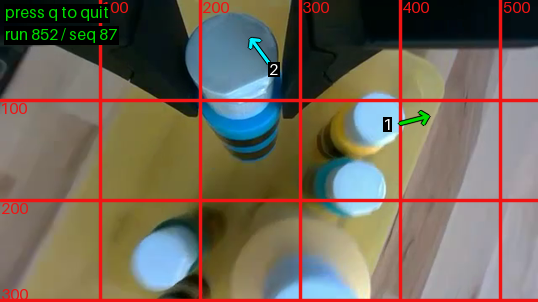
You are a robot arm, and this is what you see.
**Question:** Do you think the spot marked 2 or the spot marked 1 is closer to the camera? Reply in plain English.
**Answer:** Pretty sure it's the spot marked 2.

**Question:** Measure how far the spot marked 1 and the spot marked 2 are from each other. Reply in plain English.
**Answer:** The distance is about 220 mm.

